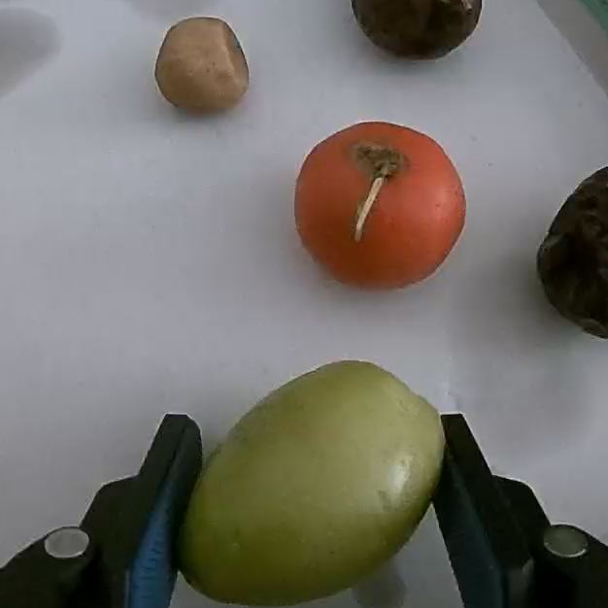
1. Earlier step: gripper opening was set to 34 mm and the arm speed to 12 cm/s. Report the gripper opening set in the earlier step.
34 mm
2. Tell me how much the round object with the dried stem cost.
Can't tell from the photo
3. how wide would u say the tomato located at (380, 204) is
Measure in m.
About 0.035 m across.
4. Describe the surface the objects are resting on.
A plain, whitish surface
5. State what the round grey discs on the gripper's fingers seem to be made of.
They seem to be made of metal.
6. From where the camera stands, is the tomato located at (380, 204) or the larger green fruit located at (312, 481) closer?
The larger green fruit is nearer the lens.
